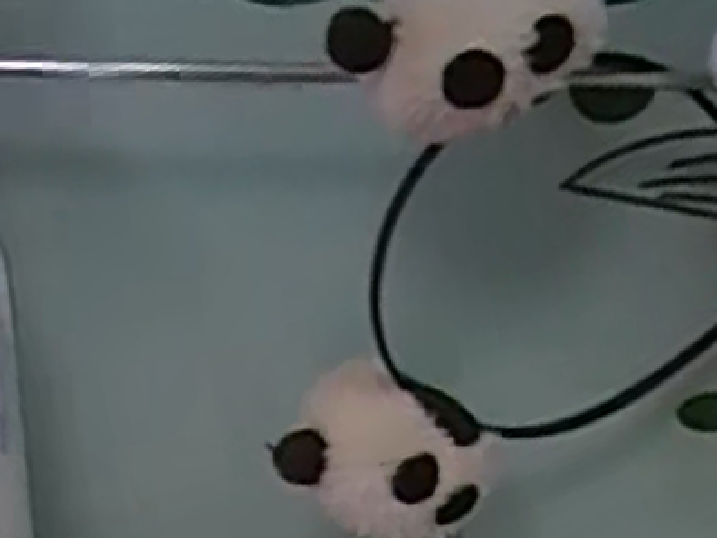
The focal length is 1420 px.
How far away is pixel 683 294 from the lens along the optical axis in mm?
449

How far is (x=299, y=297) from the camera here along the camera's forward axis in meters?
0.485

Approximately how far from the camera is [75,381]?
52.9 centimetres

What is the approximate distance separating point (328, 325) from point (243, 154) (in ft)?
0.324

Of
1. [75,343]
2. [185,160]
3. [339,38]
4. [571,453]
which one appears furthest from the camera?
[75,343]

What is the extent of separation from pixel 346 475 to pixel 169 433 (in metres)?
0.176

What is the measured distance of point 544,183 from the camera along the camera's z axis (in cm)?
43.2

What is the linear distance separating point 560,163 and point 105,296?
166mm

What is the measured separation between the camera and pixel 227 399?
20.86 inches

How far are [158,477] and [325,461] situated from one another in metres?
0.193

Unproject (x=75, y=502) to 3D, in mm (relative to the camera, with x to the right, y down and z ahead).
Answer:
(-114, 94, 567)

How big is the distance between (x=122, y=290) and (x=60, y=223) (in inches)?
1.57

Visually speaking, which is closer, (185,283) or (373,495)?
(373,495)

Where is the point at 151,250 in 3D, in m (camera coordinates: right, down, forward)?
(-0.068, -0.006, 0.466)

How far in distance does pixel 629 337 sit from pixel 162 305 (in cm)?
15.8

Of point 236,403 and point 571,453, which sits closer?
point 571,453

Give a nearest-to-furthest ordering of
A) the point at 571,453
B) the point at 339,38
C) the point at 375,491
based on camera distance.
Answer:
the point at 339,38, the point at 375,491, the point at 571,453

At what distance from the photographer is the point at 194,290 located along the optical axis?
1.591ft

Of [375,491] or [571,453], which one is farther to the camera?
[571,453]

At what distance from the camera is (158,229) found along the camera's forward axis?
0.455m

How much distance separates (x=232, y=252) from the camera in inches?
18.34

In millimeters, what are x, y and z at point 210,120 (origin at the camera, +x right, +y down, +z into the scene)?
(-41, -42, 398)

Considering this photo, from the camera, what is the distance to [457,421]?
0.398 metres
